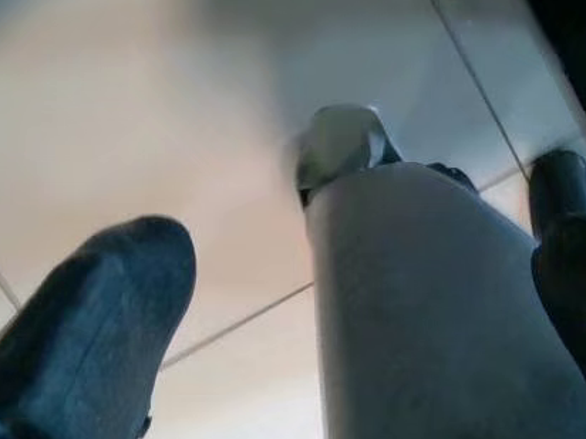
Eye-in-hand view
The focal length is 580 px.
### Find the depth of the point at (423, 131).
61.6 centimeters.

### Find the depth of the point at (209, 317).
64.4 centimeters.

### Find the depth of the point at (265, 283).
63.6 centimeters.

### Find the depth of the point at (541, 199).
52.5 centimeters.

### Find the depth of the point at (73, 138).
64.0 centimeters.

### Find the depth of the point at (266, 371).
65.3 centimeters.

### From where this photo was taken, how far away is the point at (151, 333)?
8.5 centimeters.

